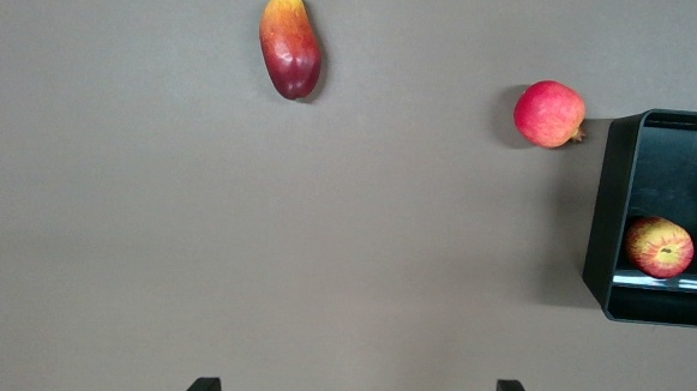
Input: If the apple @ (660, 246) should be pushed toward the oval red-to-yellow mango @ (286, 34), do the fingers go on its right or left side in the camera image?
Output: Right
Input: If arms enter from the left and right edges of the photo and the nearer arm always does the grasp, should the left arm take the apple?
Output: No
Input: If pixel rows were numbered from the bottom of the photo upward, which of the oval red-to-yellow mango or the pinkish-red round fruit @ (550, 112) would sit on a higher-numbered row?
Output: The oval red-to-yellow mango
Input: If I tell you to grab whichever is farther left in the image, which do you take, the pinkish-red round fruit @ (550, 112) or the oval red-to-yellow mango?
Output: The oval red-to-yellow mango
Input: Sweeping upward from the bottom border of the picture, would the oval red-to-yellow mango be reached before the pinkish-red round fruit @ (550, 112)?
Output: No
